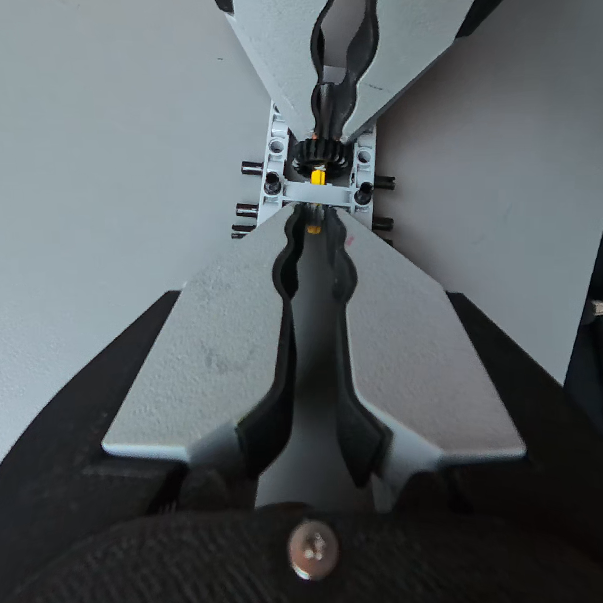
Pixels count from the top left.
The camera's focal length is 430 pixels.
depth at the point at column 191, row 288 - 9.8 cm
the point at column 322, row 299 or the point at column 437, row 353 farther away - the point at column 322, row 299
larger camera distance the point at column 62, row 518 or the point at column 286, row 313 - the point at column 286, row 313
